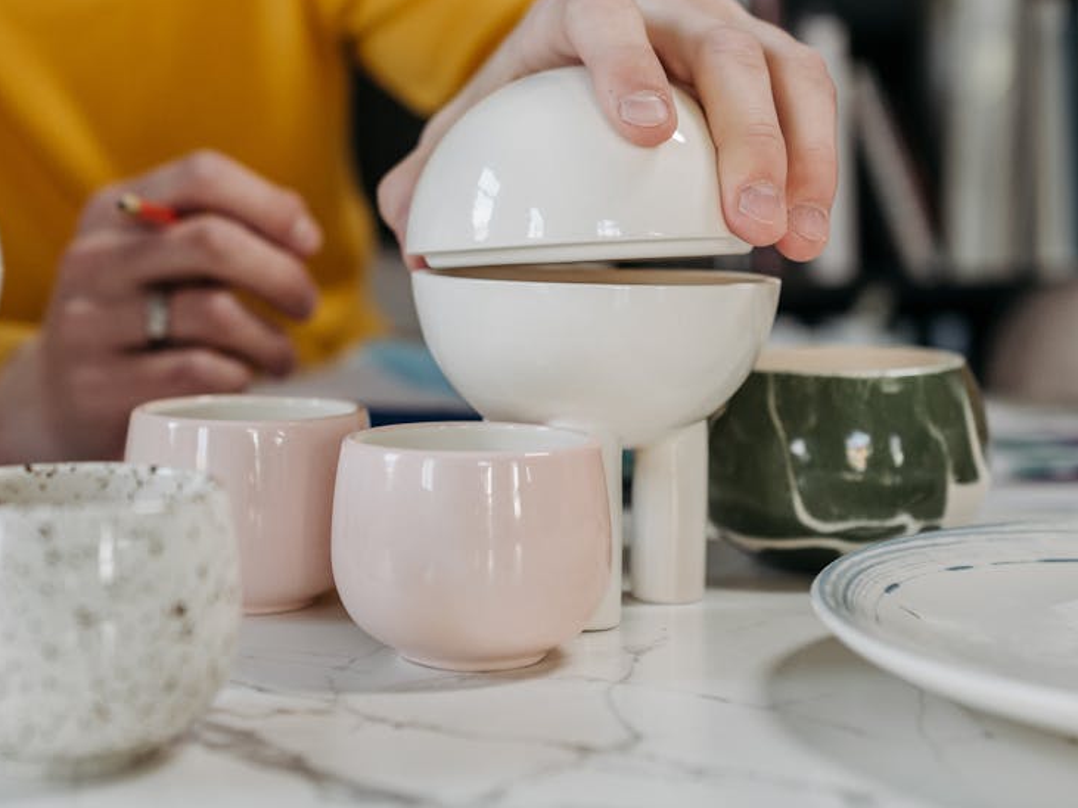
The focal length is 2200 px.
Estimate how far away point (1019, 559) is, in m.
0.601
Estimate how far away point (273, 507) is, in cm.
60.8
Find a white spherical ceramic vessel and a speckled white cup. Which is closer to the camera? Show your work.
White spherical ceramic vessel: pixel (590, 314), depth ≈ 57.7 cm
Speckled white cup: pixel (62, 611), depth ≈ 47.4 cm
Compare the depths: 47.4 < 57.7
Closer to the camera: speckled white cup
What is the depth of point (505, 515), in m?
0.545
